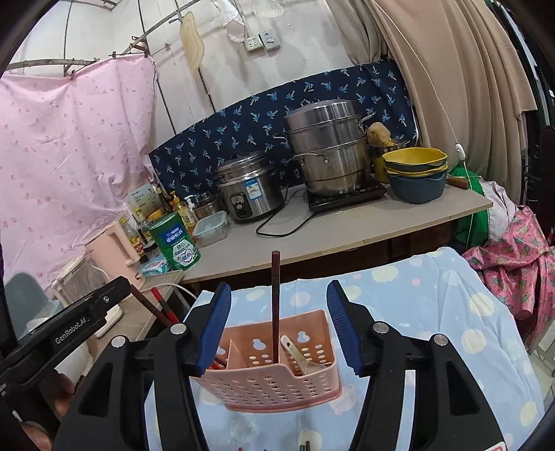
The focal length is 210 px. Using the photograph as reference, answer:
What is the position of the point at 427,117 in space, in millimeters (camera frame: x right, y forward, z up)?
(676, 697, 529)

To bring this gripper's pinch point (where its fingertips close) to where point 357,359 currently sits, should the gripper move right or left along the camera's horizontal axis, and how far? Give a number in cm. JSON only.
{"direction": "right", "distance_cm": 2.8}

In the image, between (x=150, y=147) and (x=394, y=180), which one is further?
(x=150, y=147)

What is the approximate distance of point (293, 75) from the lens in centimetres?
89.8

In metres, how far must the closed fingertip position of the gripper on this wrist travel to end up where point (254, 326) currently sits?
0.139

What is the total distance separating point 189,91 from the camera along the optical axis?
95.5 cm

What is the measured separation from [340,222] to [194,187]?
34.69 inches

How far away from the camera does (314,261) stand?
1.993 feet

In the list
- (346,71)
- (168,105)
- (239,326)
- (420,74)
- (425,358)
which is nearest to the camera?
(425,358)

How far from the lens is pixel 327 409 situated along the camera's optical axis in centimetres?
21.9

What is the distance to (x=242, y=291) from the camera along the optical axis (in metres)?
0.526

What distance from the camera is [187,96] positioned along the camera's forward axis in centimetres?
97.1

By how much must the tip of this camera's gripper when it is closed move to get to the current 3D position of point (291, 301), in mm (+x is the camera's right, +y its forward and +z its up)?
(25, 313, -109)

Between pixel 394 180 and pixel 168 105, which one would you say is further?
pixel 168 105

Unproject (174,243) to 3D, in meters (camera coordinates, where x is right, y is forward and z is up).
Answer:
(-0.346, 0.655, -0.035)

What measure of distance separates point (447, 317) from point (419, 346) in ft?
1.075

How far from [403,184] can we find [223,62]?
42.79 inches

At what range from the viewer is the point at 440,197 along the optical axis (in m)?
0.565

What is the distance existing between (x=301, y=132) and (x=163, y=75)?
1029 mm

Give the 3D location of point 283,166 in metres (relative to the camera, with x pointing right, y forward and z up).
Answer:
(0.024, 1.046, 0.334)

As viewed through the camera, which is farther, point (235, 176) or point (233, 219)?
point (233, 219)

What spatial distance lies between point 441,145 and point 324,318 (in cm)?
100.9

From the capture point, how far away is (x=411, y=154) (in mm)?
655

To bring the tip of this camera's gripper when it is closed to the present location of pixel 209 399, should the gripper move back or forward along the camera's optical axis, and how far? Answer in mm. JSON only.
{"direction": "forward", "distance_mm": 142}

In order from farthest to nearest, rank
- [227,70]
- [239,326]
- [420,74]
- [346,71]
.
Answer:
[227,70]
[346,71]
[420,74]
[239,326]

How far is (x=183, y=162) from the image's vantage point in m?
1.067

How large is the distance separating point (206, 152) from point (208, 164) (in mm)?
69
